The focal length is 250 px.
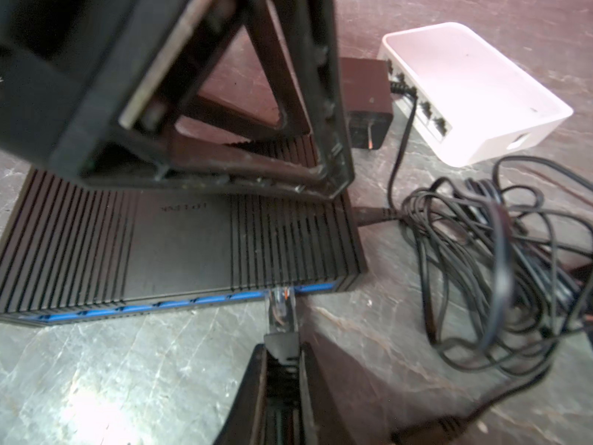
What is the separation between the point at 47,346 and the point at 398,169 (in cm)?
19.0

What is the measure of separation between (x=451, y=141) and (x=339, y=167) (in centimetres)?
9.8

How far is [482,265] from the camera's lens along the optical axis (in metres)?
0.13

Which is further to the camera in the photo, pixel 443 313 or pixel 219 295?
pixel 443 313

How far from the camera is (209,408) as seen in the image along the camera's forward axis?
94 mm

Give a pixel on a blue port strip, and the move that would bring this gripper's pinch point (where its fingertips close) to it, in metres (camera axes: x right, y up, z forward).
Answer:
(158,306), offset (-0.046, 0.017, 0.000)

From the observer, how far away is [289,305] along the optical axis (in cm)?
9.3

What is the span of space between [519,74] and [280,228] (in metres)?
0.18

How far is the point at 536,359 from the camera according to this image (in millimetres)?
110

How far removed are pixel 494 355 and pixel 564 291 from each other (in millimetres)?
41

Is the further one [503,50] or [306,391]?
[503,50]

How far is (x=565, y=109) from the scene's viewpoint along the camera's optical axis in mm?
151

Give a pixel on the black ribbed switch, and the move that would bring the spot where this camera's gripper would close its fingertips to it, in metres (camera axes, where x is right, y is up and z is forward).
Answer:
[178,238], offset (-0.039, 0.042, 0.002)

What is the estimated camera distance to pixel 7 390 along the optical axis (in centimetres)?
9.1

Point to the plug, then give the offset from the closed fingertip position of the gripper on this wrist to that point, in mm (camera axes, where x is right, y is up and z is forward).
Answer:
(280, 308), offset (2, 19, -3)

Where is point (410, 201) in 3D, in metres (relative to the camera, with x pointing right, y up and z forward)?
(0.062, 0.011, 0.141)

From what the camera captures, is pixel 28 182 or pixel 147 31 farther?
pixel 28 182

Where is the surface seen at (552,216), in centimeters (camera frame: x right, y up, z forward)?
(13.6, 0.3, 14.4)

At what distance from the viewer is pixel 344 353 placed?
106mm

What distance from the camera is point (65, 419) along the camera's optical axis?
89 millimetres
